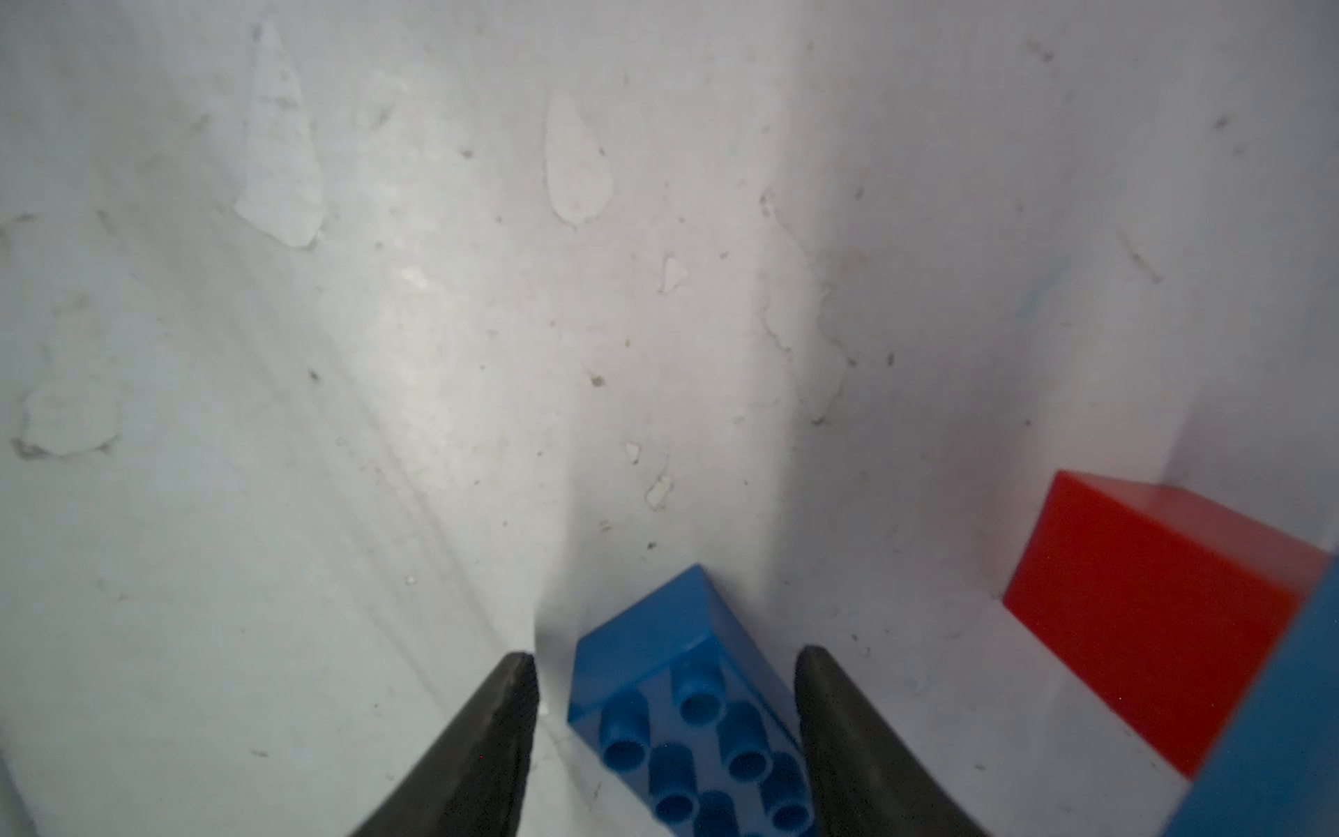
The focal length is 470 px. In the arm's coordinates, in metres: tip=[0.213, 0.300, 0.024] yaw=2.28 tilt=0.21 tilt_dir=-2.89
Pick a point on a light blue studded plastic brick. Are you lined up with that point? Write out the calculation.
Light blue studded plastic brick: pixel (681, 710)
Where the gripper would land: (664, 678)
Error right in the picture ≈ 0.002 m
Error up in the picture ≈ 0.005 m (as if seen from straight overhead; perspective puts the point's pixel below the landing spot)
Picture right, in the arm's axes = (cos(yaw), sin(yaw)) = (cos(2.28), sin(2.28)) = (-0.651, 0.759)
Picture up, in the arm's axes = (-sin(yaw), cos(yaw)) = (-0.759, -0.651)
Move = error right × picture right + error up × picture up = 0.002 × (-0.651, 0.759) + 0.005 × (-0.759, -0.651) = (-0.005, -0.002) m
New position = tip + move = (0.213, 0.300) + (-0.005, -0.002) = (0.208, 0.298) m
Length of the move = √((-0.005)² + (-0.002)²) = 0.005 m
Lined up (within 0.02 m)? 0.005 < 0.02, so yes
